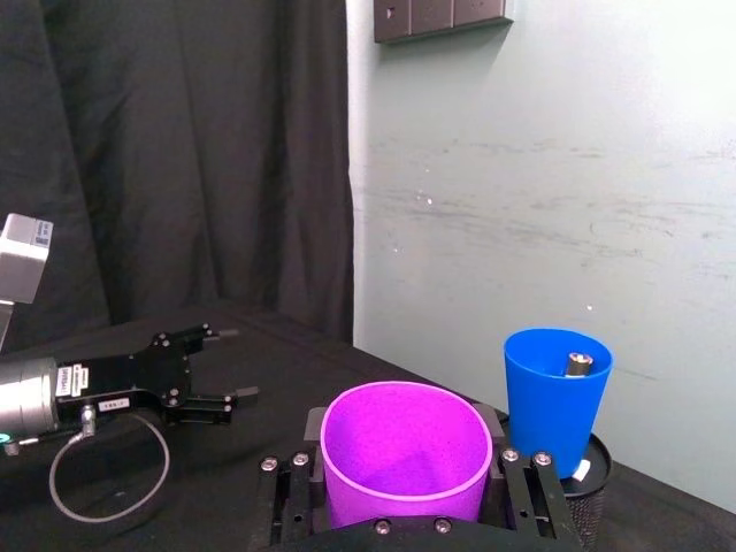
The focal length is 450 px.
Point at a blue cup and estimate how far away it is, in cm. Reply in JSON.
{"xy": [553, 407], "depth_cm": 25.9}
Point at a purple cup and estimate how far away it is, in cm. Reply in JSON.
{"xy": [407, 447], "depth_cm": 16.3}
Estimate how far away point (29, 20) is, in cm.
61.7
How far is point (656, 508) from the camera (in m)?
0.385
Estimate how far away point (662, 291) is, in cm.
64.2
